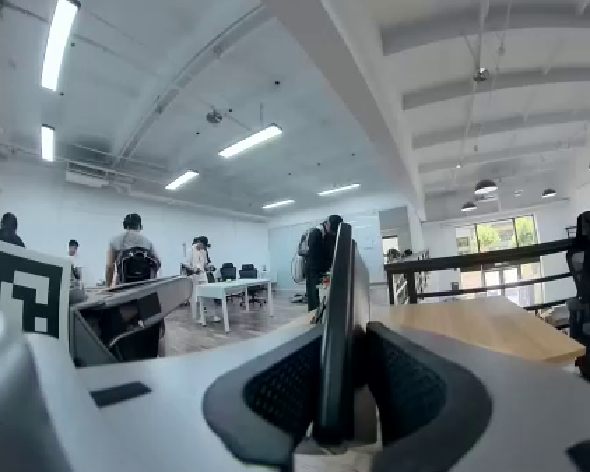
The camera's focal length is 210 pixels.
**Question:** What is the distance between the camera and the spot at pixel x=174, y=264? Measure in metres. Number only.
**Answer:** 5.70

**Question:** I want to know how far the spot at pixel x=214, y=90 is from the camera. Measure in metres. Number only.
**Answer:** 2.90

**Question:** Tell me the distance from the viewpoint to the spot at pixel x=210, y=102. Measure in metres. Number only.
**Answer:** 3.18

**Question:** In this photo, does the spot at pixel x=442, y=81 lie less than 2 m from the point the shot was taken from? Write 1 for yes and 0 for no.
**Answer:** 0

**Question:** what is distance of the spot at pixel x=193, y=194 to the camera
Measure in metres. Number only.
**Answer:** 5.94

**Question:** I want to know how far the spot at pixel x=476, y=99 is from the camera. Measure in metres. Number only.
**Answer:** 2.50

